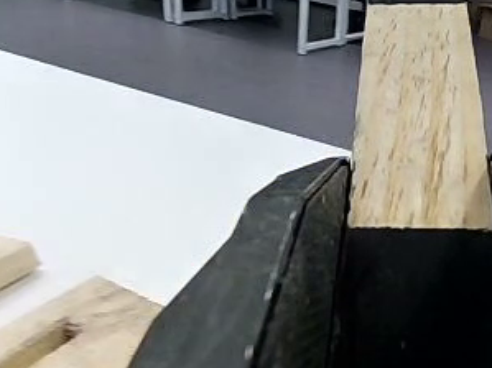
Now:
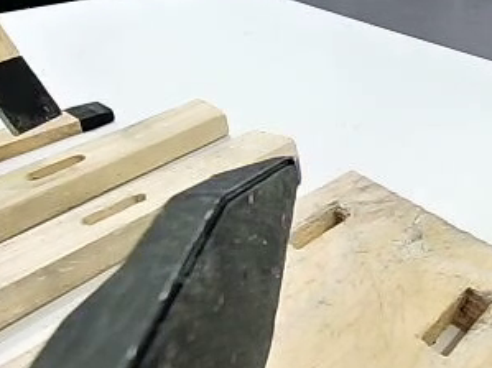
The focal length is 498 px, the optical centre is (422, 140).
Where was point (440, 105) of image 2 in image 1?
[230, 187]
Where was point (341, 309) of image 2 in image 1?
out of view
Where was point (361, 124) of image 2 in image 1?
[132, 214]
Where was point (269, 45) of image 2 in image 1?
[31, 126]
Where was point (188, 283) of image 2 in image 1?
on the gripper
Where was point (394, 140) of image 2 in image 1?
[168, 230]
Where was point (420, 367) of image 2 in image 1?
out of view
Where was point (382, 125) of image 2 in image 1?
[158, 214]
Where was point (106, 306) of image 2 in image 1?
on the gripper
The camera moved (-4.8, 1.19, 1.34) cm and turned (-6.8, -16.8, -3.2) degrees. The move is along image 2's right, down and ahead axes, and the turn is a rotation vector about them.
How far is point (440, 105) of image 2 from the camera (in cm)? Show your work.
In image 1: (230, 187)
Lens distortion: small
Without the rotation = (230, 187) rotated by (6.8, 16.8, 3.2) degrees = (385, 120)
Shift in x = 385 - 440 = -55 px
Pixels from centre = 385 - 422 = -37 px
Depth = (focal length * move right - pixels from centre * move ahead) / shift = (498 * (-4.8) - (-37) * 1.34) / (-55) = (-2390.4 - (-49.58)) / (-55) = -2340.82 / (-55) = 42.6 cm
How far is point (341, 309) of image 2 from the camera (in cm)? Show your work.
In image 1: out of view, so can't triangulate
Estimated depth ~ 20.6 cm
